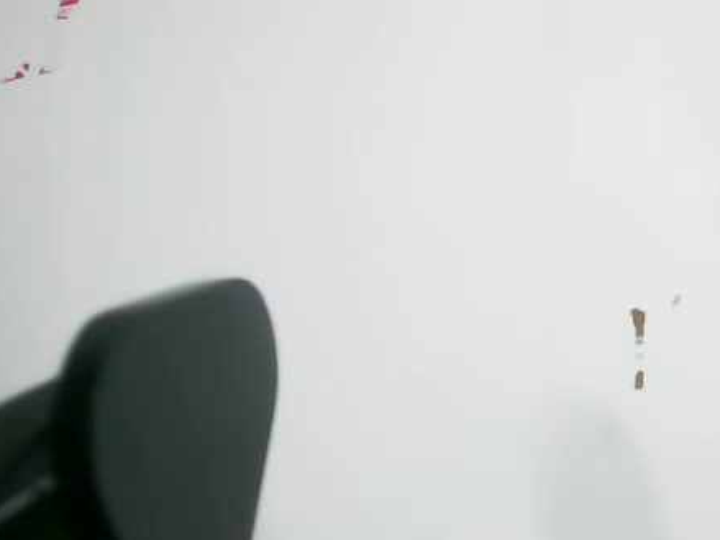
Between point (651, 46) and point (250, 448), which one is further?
point (651, 46)

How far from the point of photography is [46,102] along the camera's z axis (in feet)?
1.410

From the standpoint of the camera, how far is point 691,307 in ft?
0.740

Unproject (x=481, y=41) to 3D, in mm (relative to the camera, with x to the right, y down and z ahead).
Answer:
(43, -78, 320)

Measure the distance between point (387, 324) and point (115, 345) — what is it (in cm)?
19.5

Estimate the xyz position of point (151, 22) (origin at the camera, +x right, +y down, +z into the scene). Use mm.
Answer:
(-82, -102, 424)

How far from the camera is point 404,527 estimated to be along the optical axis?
23.7 centimetres

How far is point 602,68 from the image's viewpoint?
0.286 metres

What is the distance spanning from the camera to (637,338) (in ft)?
0.752

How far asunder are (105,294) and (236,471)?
25.7cm

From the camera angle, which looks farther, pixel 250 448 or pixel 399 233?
pixel 399 233

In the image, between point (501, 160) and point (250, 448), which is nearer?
point (250, 448)

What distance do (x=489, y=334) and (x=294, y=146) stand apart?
0.386ft

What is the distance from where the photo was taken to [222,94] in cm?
37.4

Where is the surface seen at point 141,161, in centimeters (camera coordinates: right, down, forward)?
(-7.8, -3.9, 37.7)

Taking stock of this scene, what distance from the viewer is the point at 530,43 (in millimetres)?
308

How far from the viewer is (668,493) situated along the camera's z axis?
0.203 m

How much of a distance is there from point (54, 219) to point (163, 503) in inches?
12.37

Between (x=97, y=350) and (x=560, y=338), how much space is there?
177mm

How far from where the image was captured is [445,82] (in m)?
0.318

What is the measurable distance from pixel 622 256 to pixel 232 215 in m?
0.147
